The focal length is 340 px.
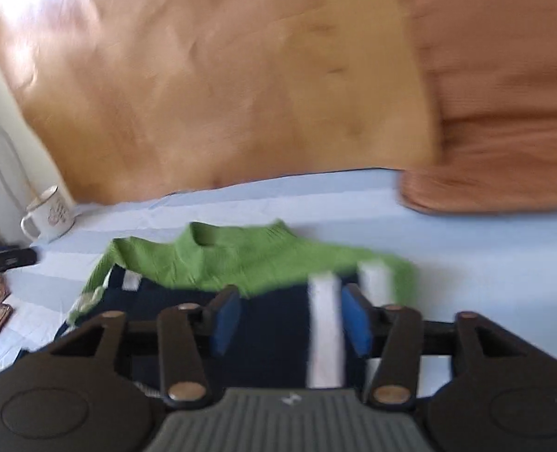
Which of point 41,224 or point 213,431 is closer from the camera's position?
point 213,431

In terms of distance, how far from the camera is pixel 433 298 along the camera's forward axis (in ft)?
0.799

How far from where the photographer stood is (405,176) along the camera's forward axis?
0.386 meters

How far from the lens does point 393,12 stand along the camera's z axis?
320 mm

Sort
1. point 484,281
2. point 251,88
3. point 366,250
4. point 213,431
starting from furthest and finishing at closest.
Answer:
point 251,88
point 366,250
point 484,281
point 213,431

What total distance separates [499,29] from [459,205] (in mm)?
212

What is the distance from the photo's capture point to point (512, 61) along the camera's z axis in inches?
11.72

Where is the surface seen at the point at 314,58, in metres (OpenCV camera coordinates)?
(0.043, -0.204, 0.391)

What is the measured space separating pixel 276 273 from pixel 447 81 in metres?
0.288

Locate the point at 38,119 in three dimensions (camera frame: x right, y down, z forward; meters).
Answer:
(-0.517, -0.223, 0.592)

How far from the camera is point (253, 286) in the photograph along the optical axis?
285mm

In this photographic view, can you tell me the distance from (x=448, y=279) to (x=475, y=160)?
182 mm

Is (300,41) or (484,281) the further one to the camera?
(300,41)

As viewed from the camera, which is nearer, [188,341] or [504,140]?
[188,341]

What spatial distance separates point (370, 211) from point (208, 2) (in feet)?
1.095

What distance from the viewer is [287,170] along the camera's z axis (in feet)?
1.626

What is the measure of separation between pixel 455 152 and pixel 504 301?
0.732 feet

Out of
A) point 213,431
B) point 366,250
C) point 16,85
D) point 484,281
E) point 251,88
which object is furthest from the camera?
point 16,85

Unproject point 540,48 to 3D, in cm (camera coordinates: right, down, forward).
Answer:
(29.9, -20.2, 27.4)

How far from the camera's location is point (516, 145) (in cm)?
33.6

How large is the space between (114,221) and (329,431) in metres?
0.616

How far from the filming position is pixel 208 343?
0.091 meters

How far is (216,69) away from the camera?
17.31 inches
